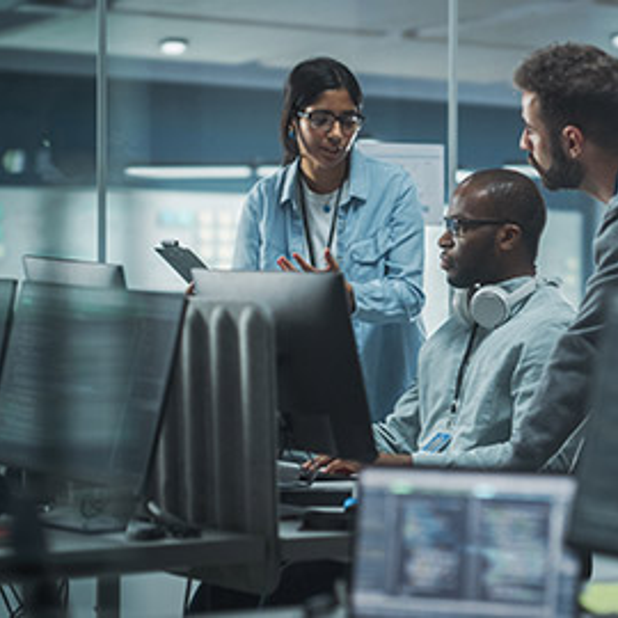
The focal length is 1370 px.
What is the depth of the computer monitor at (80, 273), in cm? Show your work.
Edges: (22, 267), (126, 277)
Real size: about 21.6 cm
Size in the image = sqrt((126 - 22)^2 + (277 - 267)^2) = 104 px
Distance = focal length * real size / size in the image = 1370 * 21.6 / 104 = 284.5 cm
